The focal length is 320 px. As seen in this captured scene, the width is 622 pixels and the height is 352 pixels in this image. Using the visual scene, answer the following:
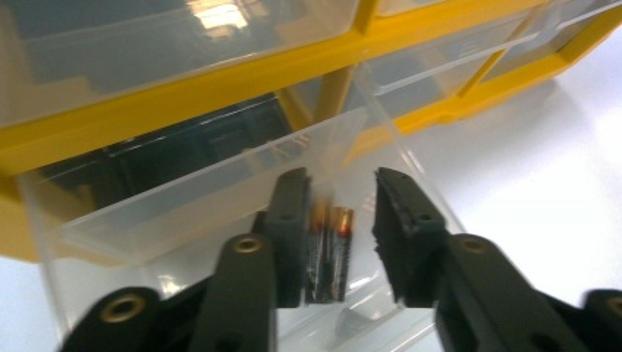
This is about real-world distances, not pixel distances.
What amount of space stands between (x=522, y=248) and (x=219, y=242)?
0.206m

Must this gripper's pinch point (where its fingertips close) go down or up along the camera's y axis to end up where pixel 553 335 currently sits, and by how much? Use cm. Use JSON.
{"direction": "down", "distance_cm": 1.7}

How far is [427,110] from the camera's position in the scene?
22.8 cm

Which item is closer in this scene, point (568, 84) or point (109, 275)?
point (109, 275)

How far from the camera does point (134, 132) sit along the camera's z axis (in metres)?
0.096

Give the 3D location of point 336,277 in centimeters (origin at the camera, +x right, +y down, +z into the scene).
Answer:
(1.4, 5.2, 16.0)

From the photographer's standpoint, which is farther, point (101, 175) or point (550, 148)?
point (550, 148)

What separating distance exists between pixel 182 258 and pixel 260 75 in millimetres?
127

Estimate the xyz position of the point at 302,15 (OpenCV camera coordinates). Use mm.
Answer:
(-2, -53, 104)

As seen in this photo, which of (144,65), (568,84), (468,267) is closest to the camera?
(468,267)

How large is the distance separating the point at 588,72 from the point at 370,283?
12.18 inches

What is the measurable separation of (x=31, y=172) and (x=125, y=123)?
0.032 meters

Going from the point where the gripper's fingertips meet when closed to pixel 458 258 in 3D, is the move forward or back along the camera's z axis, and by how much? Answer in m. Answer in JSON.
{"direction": "back", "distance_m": 0.048}

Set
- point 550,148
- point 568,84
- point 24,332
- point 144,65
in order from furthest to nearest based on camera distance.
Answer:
point 568,84 > point 550,148 > point 24,332 > point 144,65

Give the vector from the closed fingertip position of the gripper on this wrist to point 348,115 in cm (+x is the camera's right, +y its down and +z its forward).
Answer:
(0.4, -3.0, 1.0)

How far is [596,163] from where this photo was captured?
262mm

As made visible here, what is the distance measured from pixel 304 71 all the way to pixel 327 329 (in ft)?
0.471

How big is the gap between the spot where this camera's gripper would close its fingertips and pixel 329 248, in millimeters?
62

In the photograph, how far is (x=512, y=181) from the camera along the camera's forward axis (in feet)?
0.795

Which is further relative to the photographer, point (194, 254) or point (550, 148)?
point (550, 148)

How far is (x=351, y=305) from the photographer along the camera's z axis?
18.8 centimetres

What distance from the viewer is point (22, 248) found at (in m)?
0.113

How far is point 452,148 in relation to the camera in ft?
0.808

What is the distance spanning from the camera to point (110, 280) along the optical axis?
172 millimetres

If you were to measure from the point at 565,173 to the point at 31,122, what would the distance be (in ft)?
1.072

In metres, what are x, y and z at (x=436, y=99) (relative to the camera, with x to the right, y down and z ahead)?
(0.090, -0.055, 0.226)

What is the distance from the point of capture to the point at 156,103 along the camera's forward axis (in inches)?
3.64
